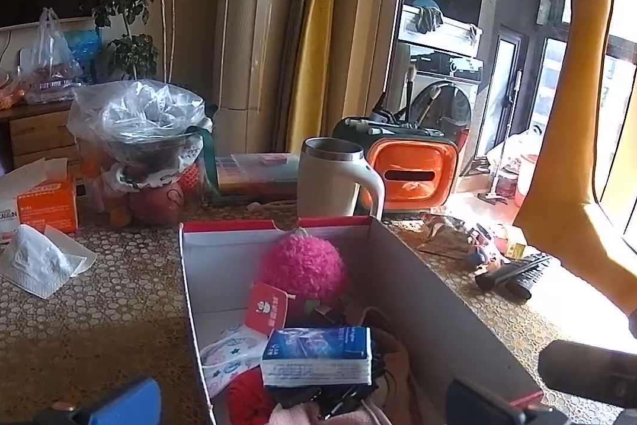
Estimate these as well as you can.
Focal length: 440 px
Of the bagged fruit basket at (138, 132) and the fuzzy pink plush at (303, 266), the smaller one in real life is the fuzzy pink plush.
the cream mug is the destination; in depth from the camera, the red-edged box at (448, 344) goes farther
If the robot picked up the cream mug, it would carry it to the red-edged box at (448, 344) by moving it to the right in the frame.
Going from the fuzzy pink plush at (303, 266) to the cream mug at (333, 167) in camera left/right, up/down and forward/back terms: 39 millimeters to the right, 139 millimeters up and 186 millimeters forward.
